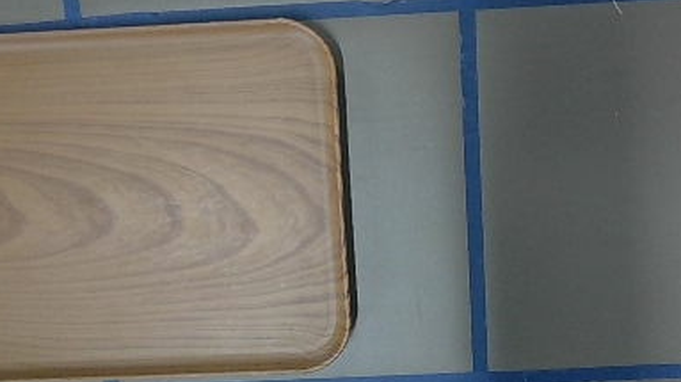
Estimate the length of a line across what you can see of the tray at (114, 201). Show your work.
Actual size ~ 22.5 cm
Edges: (88, 30), (106, 376)
Size in pixels = sqrt((106 - 88)**2 + (376 - 30)**2) = 346 px
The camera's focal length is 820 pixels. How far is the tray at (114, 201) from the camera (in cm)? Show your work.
Depth = focal length * actual size / size in pixels = 820 * 22.5 / 346 = 53.3 cm
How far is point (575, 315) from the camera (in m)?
0.528
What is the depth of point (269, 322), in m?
0.533
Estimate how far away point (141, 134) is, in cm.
52.0
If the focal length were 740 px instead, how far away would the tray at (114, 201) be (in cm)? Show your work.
Depth = focal length * actual size / size in pixels = 740 * 22.5 / 346 = 48.1 cm
